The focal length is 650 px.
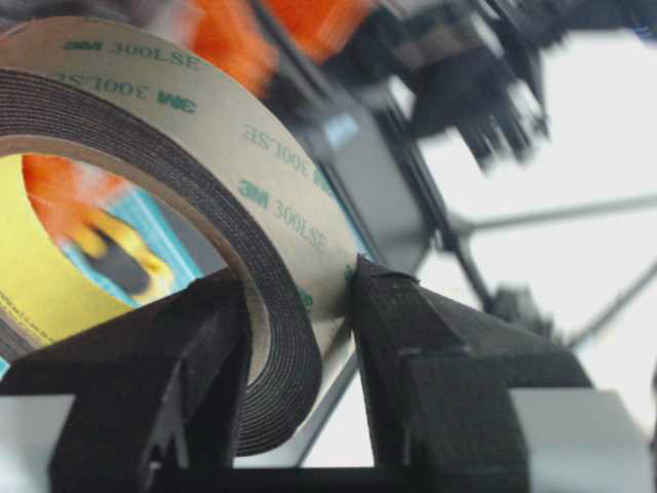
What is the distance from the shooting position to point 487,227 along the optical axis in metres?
0.86

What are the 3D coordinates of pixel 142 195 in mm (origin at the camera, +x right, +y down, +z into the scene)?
(-147, -39, 553)

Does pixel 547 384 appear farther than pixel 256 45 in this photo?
No

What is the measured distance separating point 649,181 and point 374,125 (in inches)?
13.03

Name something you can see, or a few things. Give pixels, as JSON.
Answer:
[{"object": "foam", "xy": [155, 154]}]

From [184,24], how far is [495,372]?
20.6 centimetres

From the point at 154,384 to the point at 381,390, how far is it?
0.05m

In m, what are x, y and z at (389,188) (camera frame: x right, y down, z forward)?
(0.091, -0.067, 0.812)

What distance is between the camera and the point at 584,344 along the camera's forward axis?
0.85 meters

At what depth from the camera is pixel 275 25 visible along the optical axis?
11.90 inches

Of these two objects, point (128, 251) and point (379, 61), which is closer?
point (128, 251)

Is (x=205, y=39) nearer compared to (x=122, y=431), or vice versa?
(x=122, y=431)

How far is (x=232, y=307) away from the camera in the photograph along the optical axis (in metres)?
0.13

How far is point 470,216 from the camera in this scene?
882mm

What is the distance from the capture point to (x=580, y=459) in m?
0.07

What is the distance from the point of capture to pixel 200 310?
112mm

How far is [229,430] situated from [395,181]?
720 mm

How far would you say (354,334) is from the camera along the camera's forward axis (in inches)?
6.07
